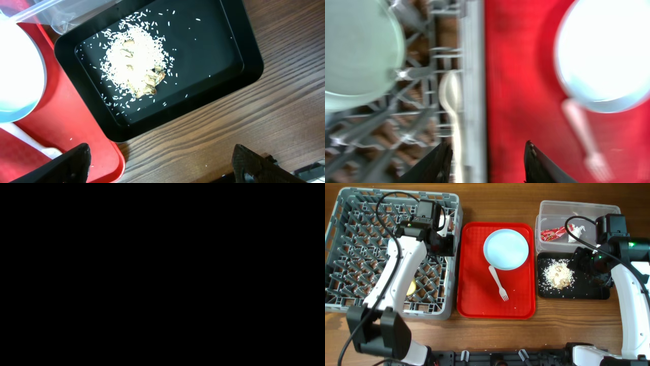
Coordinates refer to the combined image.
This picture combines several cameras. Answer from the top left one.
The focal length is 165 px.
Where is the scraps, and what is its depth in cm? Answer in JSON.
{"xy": [135, 66], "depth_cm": 27.0}
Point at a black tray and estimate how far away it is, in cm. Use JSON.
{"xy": [229, 60], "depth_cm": 27.5}
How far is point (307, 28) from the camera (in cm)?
26.3
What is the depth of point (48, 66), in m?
0.279
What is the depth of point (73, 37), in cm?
24.7
